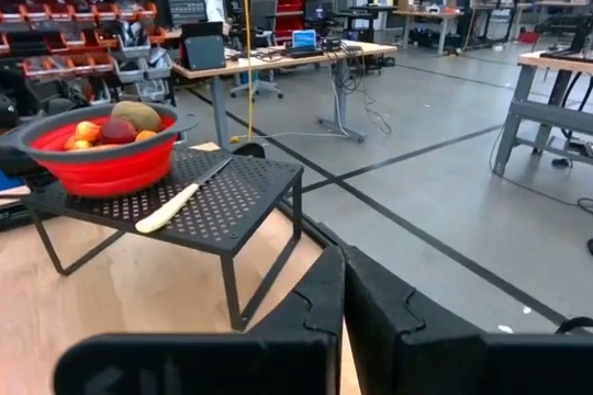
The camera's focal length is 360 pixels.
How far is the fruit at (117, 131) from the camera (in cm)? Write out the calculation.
Real size ≈ 4.5 cm
Edge pixels: (101, 131), (136, 131)
Apparent size = 136 - 101 = 35 px
Distance = focal length * real size / apparent size = 360 * 4.5 / 35 = 46.3 cm
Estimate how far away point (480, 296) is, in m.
1.614
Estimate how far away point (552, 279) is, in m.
1.699
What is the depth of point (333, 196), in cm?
239.7
